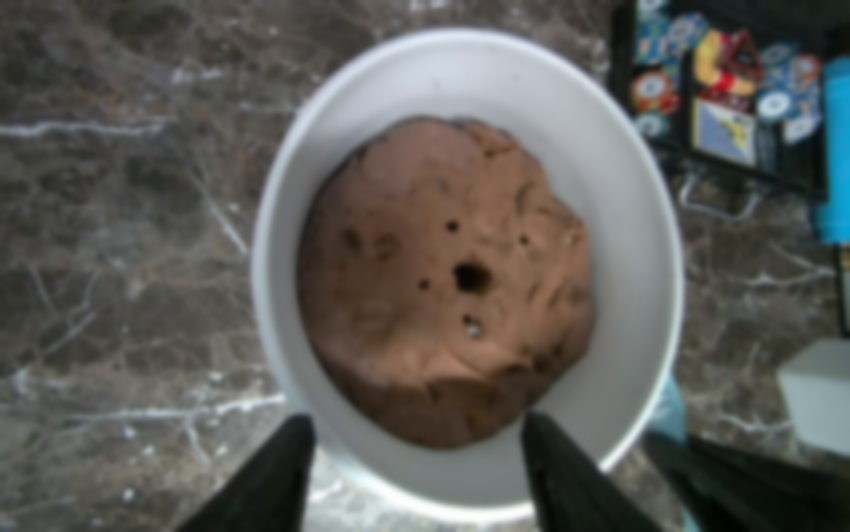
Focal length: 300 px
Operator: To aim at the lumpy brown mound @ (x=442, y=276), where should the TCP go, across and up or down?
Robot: 1.3 centimetres to the right and 0.5 centimetres up
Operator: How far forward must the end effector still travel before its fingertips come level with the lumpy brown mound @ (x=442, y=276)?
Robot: 8.1 centimetres
